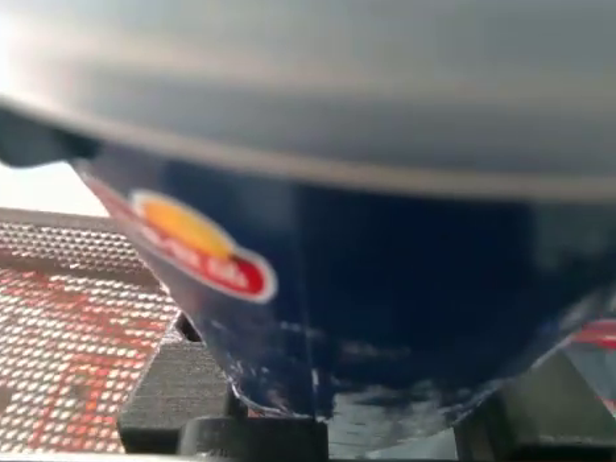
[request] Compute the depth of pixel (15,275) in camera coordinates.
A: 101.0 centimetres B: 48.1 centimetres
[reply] B
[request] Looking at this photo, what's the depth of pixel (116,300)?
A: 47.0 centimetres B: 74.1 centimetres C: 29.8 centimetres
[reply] A
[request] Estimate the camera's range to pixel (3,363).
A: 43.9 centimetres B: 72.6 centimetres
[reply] A
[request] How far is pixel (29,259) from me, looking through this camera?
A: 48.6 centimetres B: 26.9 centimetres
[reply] A
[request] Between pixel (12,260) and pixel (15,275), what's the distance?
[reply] 1.9 centimetres
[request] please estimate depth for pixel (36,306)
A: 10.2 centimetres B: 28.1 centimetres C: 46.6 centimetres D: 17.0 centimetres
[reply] C
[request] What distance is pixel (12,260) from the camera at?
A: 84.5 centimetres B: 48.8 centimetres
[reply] B
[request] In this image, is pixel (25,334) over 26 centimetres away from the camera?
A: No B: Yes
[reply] B
